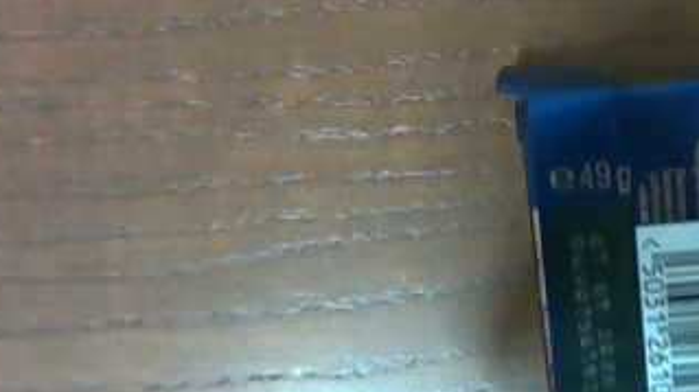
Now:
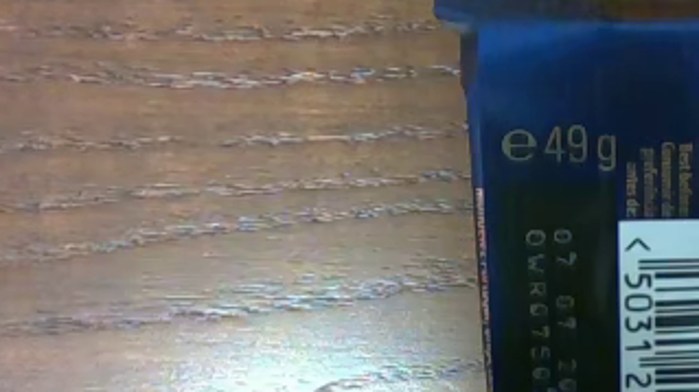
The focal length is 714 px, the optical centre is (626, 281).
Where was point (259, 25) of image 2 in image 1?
[370, 94]
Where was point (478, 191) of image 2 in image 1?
[534, 211]
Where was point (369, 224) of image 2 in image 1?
[446, 237]
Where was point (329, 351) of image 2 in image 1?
[415, 335]
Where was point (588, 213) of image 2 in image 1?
[613, 223]
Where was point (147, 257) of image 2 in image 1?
[285, 265]
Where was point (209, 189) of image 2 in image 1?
[331, 213]
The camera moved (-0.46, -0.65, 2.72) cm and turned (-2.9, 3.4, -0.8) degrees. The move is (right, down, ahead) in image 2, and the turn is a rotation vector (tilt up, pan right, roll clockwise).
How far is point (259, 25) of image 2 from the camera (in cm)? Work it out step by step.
Same point in image 1: (370, 94)
Lens distortion: small
Without the rotation = (370, 94) rotated by (2.9, -3.4, 0.8) degrees = (320, 46)
Shift in x = 320 - 259 = 61 px
Pixels from centre = 320 - 626 = -306 px
Depth = (focal length * move right - pixels from centre * move ahead) / shift = (714 * (-0.46) - (-306) * 2.72) / 61 = (-328.44 - (-832.32)) / 61 = 503.88 / 61 = 8.3 cm
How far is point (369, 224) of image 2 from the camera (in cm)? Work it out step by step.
Same point in image 1: (446, 237)
Lens distortion: small
Without the rotation = (446, 237) rotated by (2.9, -3.4, 0.8) degrees = (400, 197)
Shift in x = 400 - 369 = 31 px
Pixels from centre = 400 - 626 = -226 px
Depth = (focal length * move right - pixels from centre * move ahead) / shift = (714 * (-0.46) - (-226) * 2.72) / 31 = (-328.44 - (-614.72)) / 31 = 286.28 / 31 = 9.2 cm
